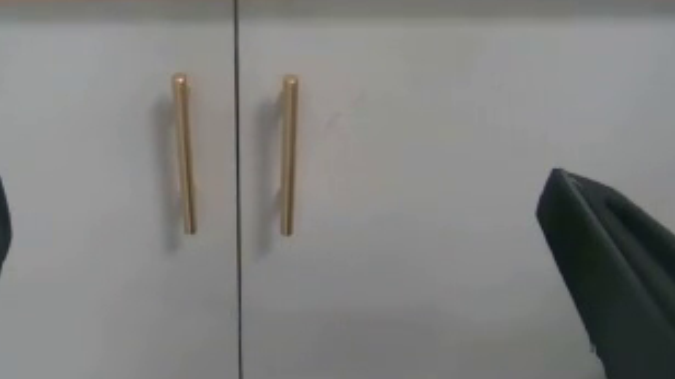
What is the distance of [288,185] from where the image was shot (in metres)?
0.595

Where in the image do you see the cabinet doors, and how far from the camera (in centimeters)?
[222,156], 60.2 centimeters

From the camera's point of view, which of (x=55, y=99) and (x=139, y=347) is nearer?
(x=55, y=99)

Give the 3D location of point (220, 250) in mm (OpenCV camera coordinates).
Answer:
(-112, 58, 670)

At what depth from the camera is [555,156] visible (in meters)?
0.635

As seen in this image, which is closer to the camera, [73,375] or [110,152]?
[110,152]

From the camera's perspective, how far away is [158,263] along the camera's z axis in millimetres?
674

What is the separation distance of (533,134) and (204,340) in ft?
1.265

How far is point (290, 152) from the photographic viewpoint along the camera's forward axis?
57.1cm

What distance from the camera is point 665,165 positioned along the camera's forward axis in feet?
2.152

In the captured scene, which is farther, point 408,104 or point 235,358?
point 235,358

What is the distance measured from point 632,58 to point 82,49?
1.359 feet

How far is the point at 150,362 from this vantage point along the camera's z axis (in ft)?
2.506

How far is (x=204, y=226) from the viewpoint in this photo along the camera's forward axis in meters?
0.650

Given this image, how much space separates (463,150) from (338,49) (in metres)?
0.146

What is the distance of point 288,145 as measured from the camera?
56.7 cm

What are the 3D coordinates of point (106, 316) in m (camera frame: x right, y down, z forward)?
(-0.238, 0.131, 0.711)

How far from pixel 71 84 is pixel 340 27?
21.1 centimetres
